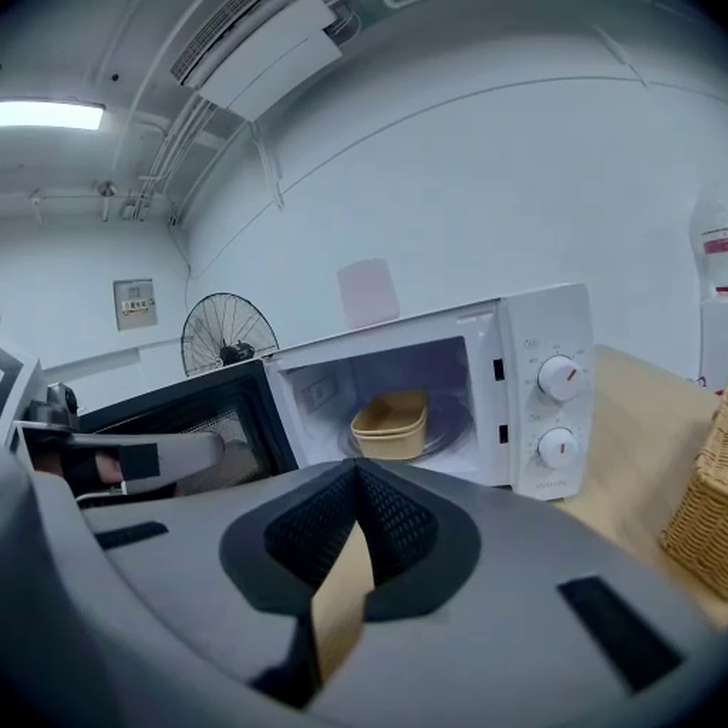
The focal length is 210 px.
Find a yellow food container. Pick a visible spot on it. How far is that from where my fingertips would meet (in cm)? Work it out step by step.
Where the fingertips would meet: at (343, 459), depth: about 10.7 cm
Yellow food container: at (388, 423), depth: about 40.2 cm
Forward = object depth - fingertip depth = 40.2 - 10.7 = 29.5 cm
Right of the fingertips: about 6.9 cm
Down from the fingertips: about 7.1 cm
Straight-line distance = sqrt(forward^2 + right^2 + down^2) = sqrt(29.5^2 + 6.9^2 + 7.1^2) = 31.1 cm
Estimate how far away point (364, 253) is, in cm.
115.5
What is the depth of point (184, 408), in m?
0.23
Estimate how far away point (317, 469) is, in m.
0.09
